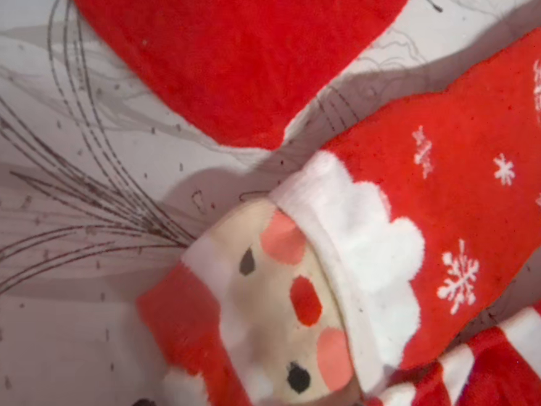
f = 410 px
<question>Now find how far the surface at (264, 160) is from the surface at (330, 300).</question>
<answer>42 mm</answer>
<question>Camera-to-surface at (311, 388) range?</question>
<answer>118 mm</answer>
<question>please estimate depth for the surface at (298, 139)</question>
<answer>125 mm</answer>
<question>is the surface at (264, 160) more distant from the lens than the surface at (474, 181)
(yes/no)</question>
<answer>No</answer>
